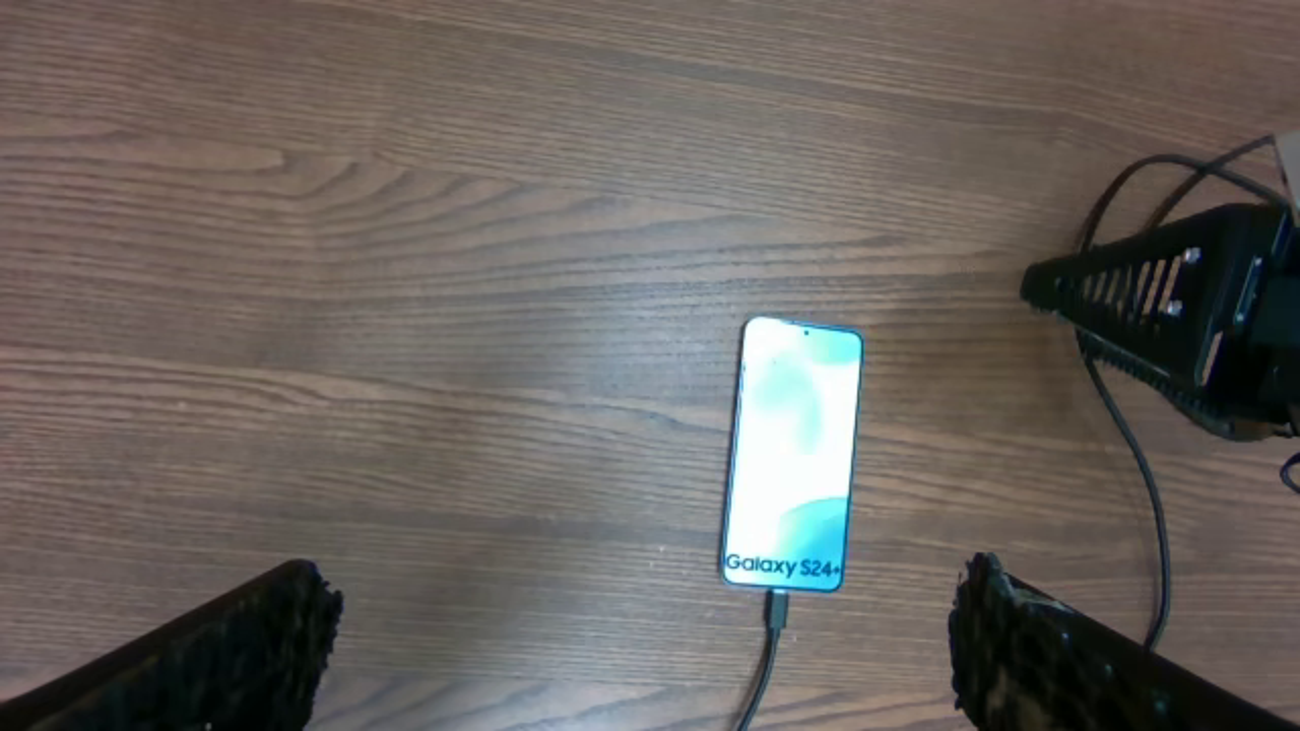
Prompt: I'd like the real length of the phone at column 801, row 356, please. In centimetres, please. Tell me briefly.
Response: around 15.9 cm

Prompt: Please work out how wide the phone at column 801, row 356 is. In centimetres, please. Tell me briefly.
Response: Close to 7.4 cm.

